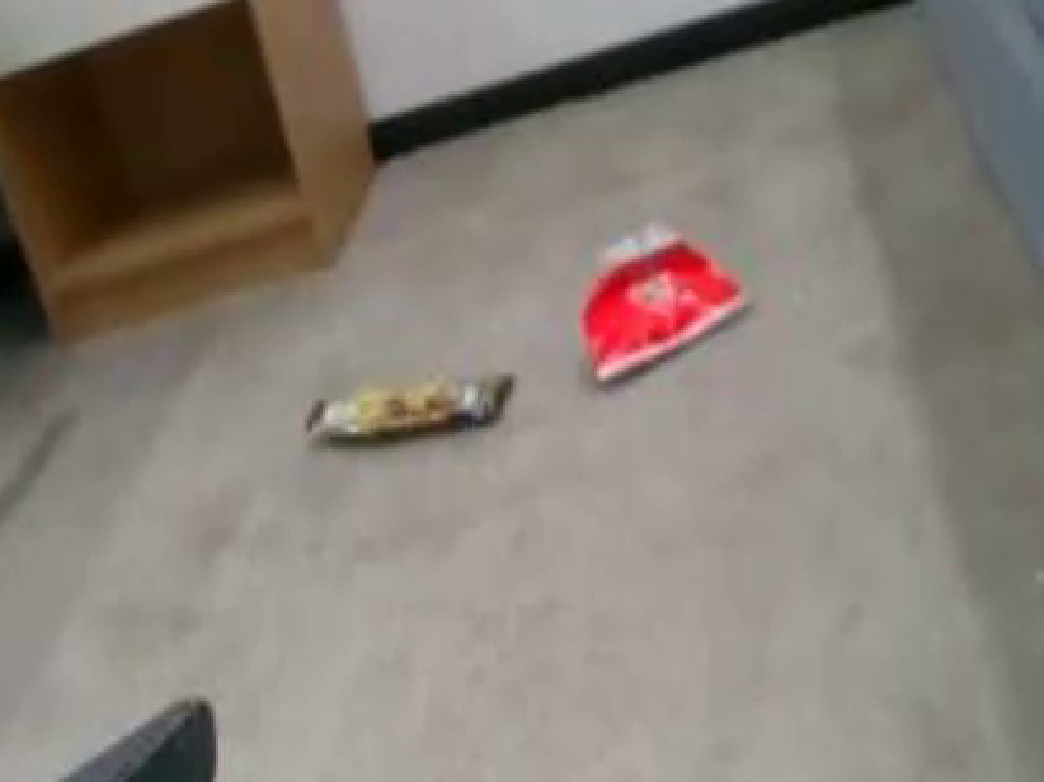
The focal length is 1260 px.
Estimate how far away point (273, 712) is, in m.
0.946
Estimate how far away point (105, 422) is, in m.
1.445
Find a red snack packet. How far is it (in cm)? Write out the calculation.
Pixel: (656, 298)
Edges: (581, 329), (715, 262)
Span in pixels = √((715 - 581)² + (329 - 262)²) = 150 px
Physical span ≈ 14.6 cm
Distance = focal length · physical span / span in pixels = 1260 · 14.6 / 150 = 122.6 cm
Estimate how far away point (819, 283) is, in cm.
122.3
